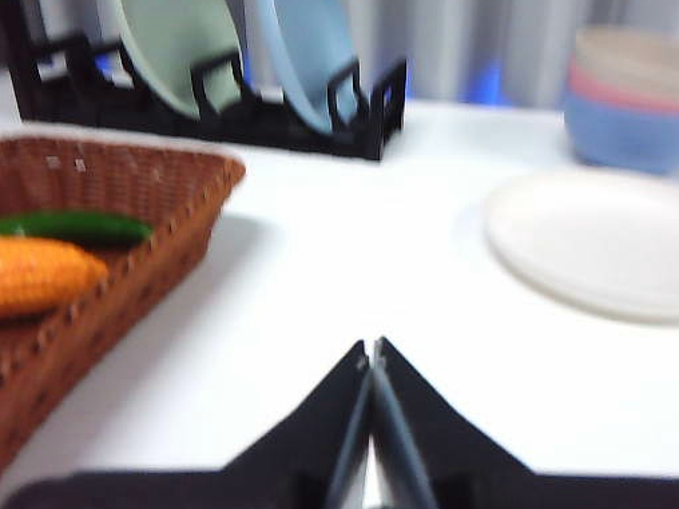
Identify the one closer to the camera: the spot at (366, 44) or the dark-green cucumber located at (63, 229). the dark-green cucumber located at (63, 229)
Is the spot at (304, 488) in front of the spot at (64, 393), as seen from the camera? yes
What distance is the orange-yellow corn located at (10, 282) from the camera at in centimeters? approximately 31.2 centimeters
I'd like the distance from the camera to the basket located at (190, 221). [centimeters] approximately 34.3 centimeters
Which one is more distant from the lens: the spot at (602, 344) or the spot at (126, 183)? the spot at (126, 183)
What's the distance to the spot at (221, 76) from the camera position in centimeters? approximately 65.4 centimeters
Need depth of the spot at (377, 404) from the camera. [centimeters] approximately 11.2 centimeters
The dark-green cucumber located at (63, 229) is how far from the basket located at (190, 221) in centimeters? approximately 9.1 centimeters
